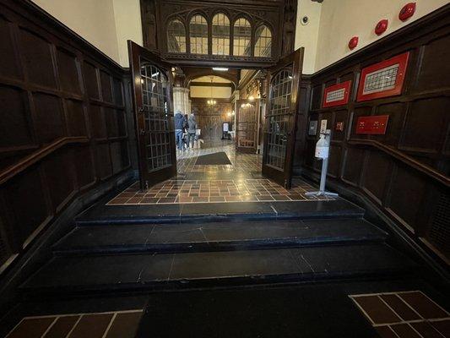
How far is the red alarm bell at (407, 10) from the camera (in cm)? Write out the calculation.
Edges: (415, 2), (399, 20)
True span ≈ 25.4 cm
Apparent span = √((415 − 399)² + (20 − 2)²) = 24 px
Focal length ≈ 190 px
Distance from the camera = focal length × true span / apparent span = 190 × 25.4 / 24 = 201.1 cm
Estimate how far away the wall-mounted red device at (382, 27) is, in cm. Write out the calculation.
Edges: (385, 19), (377, 35)
True span ≈ 23.2 cm
Apparent span = √((385 − 377)² + (35 − 19)²) = 18 px
Distance from the camera = focal length × true span / apparent span = 190 × 23.2 / 18 = 244.9 cm
